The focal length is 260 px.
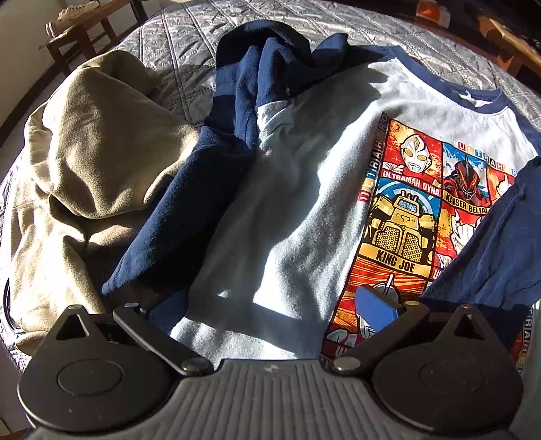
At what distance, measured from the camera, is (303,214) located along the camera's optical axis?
0.16 metres

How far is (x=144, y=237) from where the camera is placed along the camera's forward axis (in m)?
0.13

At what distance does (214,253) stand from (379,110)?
0.584 feet

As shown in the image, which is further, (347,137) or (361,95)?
(361,95)

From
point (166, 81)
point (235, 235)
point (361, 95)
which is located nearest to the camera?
point (235, 235)

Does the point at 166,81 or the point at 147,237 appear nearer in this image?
the point at 147,237

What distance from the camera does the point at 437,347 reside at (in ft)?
0.19

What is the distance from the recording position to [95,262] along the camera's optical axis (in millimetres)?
160

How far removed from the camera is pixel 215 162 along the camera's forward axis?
14.8 cm

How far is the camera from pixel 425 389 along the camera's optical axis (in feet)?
0.14

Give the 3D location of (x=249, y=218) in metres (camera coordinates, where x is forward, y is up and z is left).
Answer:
(0.159, 0.001, 0.013)

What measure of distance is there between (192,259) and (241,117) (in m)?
0.11

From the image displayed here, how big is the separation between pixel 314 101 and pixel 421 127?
0.10m

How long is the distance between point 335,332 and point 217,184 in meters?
0.11

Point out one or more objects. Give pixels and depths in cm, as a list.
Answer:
- shirt (306, 207): 16.6 cm
- beige garment (88, 158): 14.7 cm

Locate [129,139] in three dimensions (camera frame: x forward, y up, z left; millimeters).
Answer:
(167, 61, 106)

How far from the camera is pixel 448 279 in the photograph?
0.430 feet

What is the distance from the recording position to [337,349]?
0.13 m
